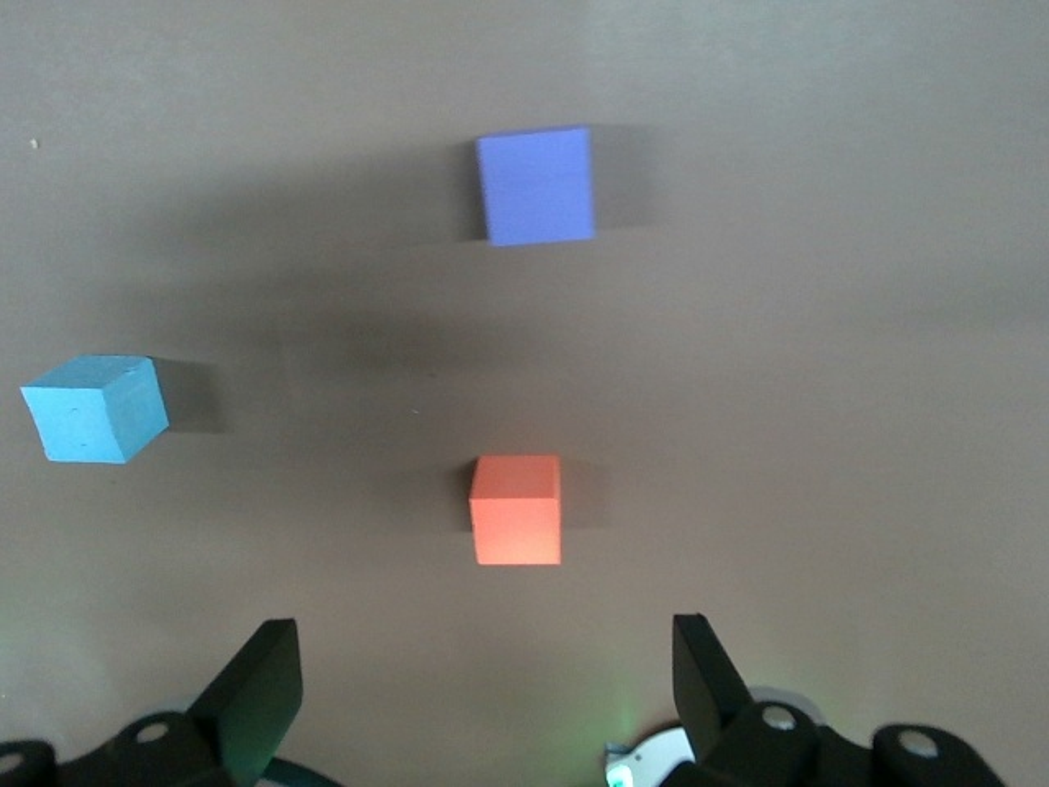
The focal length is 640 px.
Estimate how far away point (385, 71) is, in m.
0.382
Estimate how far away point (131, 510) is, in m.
0.553
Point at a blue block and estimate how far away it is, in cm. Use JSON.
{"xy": [95, 409], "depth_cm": 43.5}
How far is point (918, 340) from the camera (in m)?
0.436
